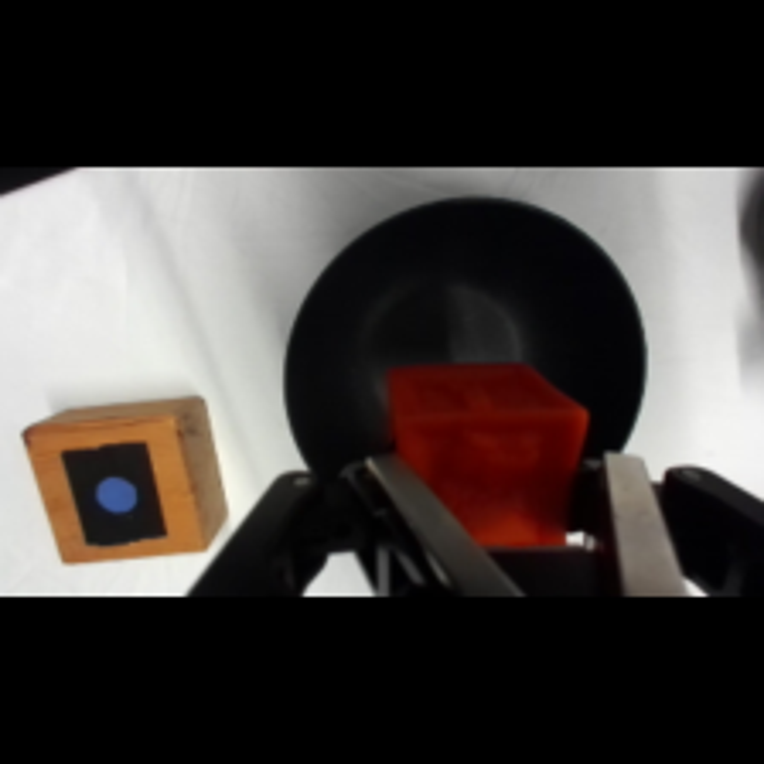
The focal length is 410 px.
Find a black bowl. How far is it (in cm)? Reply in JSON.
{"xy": [462, 281], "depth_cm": 24.9}
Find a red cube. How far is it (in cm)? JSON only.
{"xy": [499, 448], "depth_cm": 12.1}
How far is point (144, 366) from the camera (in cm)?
26.0
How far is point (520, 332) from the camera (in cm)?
25.5
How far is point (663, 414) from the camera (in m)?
0.274
